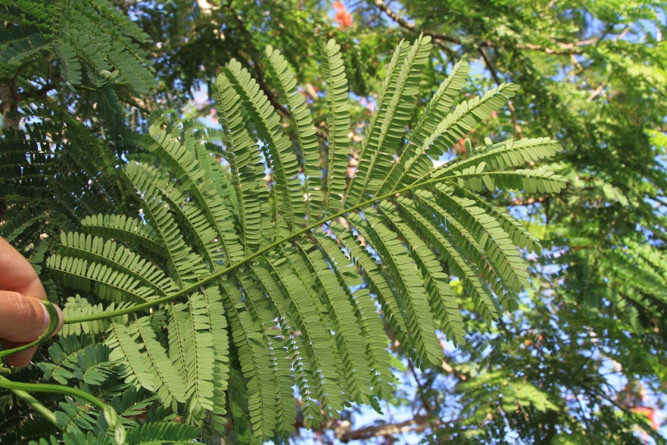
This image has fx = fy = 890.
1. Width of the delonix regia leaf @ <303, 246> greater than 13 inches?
nope
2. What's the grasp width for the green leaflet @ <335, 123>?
It measures about 0.4 inches.
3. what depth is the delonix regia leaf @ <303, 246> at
Close to 17.0 inches.
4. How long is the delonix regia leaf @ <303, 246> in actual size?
About 10.5 inches, I think.
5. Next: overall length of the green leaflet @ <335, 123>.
Probably 3.3 inches.
